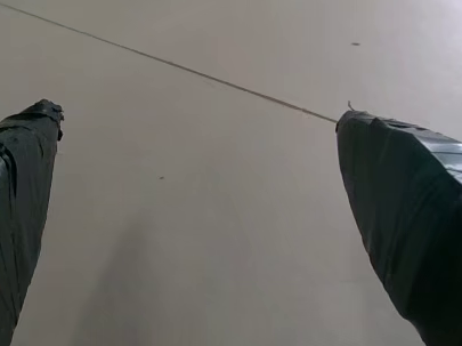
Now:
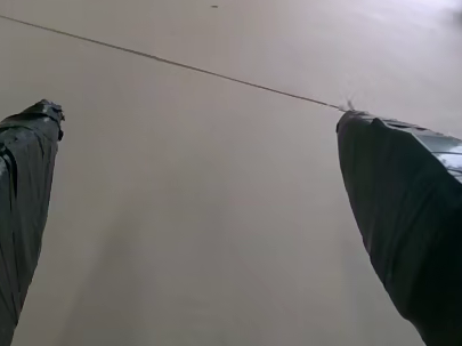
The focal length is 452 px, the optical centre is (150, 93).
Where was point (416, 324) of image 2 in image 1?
on the gripper
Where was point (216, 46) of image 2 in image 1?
[358, 97]
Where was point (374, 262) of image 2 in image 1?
on the gripper
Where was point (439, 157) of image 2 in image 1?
on the gripper
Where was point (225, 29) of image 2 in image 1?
[367, 75]
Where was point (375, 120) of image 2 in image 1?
on the gripper
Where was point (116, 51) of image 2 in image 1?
[241, 98]
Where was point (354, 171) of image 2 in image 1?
on the gripper
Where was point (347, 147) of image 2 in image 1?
on the gripper
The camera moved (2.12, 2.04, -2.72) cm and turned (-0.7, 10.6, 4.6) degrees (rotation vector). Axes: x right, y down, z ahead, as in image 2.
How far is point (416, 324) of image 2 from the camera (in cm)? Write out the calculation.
Same point in image 1: it moves with the camera, so can't triangulate
Depth ≈ 7.1 cm
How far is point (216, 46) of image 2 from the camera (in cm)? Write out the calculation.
Same point in image 1: (358, 97)
Lens distortion: small
With the camera's turn undone = (358, 97) rotated by (0.7, -10.6, -4.6) degrees = (263, 79)
Shift in x = 263 − 216 = 47 px
Pixels from centre = 263 − 150 = 113 px
Depth = (focal length × move right − pixels from centre × move ahead) / shift = (452 × 2.12 − 113 × (-2.72)) / 47 = (958.24 − (-307.36)) / 47 = 1265.6 / 47 = 26.9 cm
